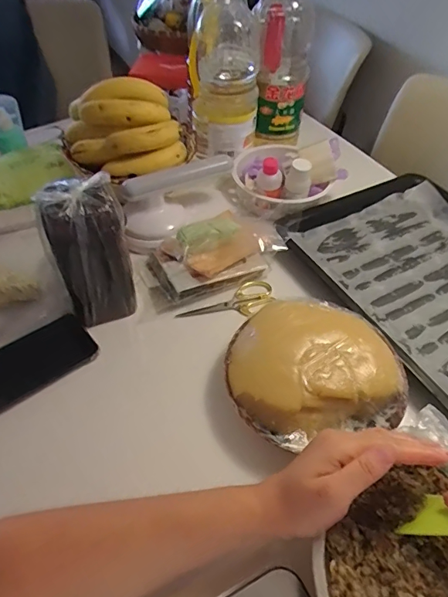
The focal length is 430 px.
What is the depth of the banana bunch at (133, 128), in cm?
64.1
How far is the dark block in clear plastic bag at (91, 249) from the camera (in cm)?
49.2
